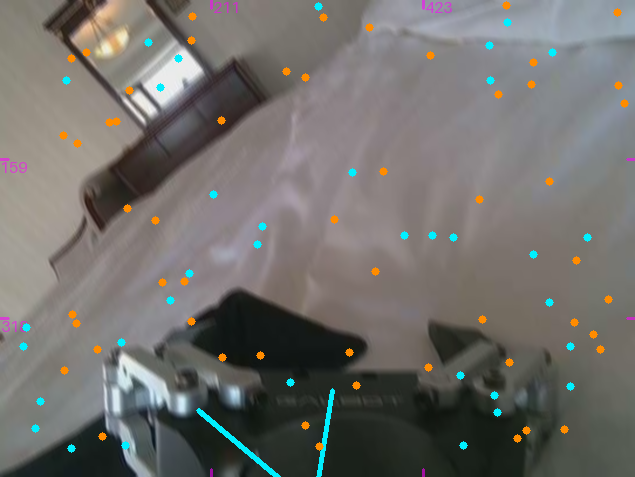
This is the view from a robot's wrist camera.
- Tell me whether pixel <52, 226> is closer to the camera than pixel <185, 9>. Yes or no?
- no
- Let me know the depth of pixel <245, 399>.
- approximately 0.13 m
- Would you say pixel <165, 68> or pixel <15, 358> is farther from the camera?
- pixel <165, 68>
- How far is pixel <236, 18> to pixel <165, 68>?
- approximately 0.63 m
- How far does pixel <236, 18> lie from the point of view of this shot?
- approximately 3.22 m
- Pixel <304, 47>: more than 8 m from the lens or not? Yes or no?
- no
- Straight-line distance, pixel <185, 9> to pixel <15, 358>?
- approximately 3.05 m
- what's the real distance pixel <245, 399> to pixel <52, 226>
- approximately 4.17 m
